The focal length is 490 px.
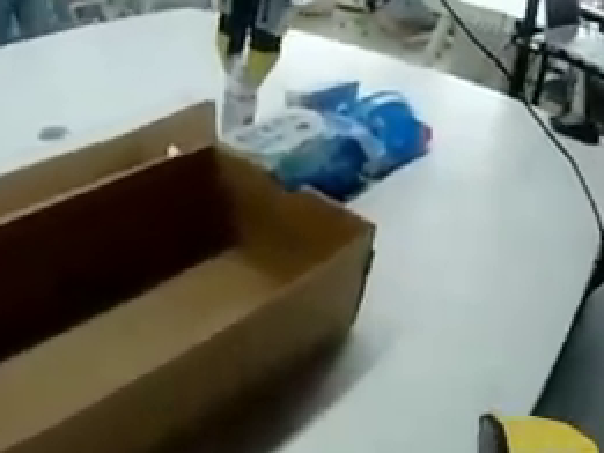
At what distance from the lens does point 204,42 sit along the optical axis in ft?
3.142

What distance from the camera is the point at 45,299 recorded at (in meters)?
0.301

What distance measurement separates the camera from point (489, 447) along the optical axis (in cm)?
10.6

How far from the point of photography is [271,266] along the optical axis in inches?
15.17

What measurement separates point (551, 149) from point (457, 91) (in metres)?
0.230

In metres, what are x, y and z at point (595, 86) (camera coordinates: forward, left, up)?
(2.003, -1.465, 0.638)

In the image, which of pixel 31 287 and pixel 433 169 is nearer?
pixel 31 287

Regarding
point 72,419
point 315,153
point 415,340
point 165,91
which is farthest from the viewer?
point 165,91

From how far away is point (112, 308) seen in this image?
33.3cm

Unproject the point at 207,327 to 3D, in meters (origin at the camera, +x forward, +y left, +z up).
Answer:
(0.334, 0.065, -0.071)

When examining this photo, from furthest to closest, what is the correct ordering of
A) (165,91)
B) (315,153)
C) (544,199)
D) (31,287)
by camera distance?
1. (165,91)
2. (544,199)
3. (315,153)
4. (31,287)

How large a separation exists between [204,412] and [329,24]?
4.575 meters

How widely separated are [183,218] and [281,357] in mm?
148

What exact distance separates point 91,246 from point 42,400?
11.4 centimetres

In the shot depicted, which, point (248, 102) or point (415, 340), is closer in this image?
point (415, 340)

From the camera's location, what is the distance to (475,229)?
0.476 meters

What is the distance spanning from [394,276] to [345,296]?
108 millimetres

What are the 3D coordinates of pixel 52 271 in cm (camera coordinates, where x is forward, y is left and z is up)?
(29.9, 16.7, -3.2)

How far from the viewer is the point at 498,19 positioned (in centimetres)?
197.9

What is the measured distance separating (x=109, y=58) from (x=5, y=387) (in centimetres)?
73.8

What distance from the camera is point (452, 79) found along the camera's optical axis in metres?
0.894

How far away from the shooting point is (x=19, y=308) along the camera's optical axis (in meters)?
0.287

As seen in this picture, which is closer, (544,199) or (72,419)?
(72,419)
